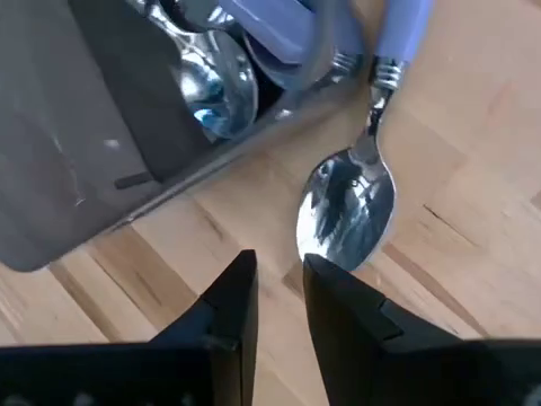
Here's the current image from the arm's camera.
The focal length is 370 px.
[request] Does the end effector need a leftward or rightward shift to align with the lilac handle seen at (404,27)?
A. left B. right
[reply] B
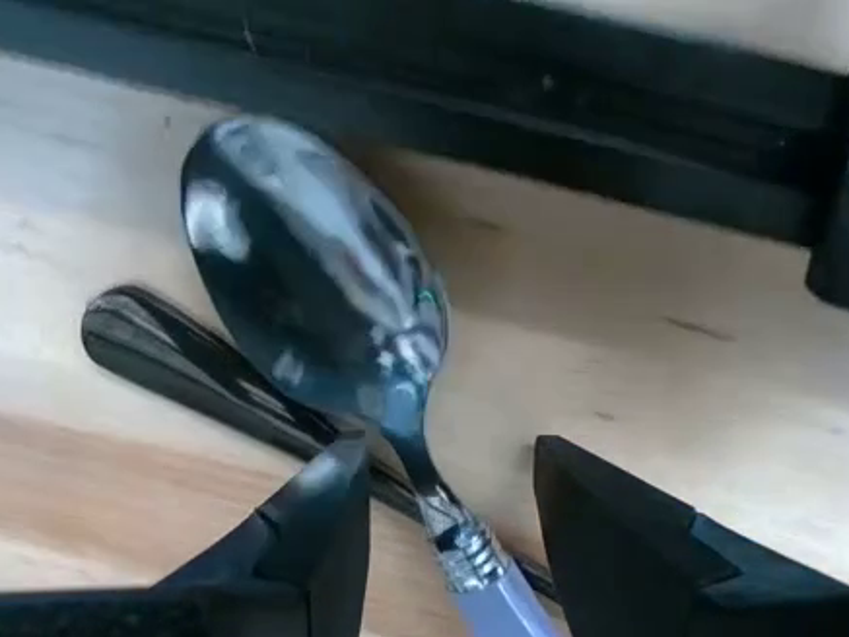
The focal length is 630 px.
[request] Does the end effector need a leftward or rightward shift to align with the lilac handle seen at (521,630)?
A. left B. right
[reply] B
